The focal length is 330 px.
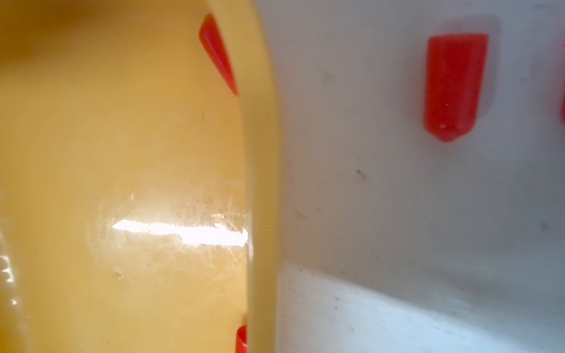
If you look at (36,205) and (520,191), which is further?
(36,205)

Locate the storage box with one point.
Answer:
[261,157]

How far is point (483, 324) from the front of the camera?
0.356ft

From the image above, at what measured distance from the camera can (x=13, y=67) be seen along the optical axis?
0.125 m

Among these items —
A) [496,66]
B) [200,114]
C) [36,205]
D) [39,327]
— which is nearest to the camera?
[496,66]

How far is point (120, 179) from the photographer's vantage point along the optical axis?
127mm

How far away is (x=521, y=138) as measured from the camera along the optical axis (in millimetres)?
93

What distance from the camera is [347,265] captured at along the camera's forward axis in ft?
0.386

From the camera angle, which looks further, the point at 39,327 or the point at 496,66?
the point at 39,327

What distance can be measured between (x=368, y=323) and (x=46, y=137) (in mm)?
144

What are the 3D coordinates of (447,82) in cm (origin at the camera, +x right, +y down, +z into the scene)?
(4.1, -2.2, 9.0)

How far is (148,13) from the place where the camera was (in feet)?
0.349

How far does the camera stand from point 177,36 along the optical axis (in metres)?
0.107

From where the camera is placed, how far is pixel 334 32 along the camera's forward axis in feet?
0.327

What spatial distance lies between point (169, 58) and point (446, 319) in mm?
120

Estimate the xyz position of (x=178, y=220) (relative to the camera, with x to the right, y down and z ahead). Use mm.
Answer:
(-41, 16, 126)

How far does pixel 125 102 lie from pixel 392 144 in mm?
91

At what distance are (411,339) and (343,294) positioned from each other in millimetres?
26
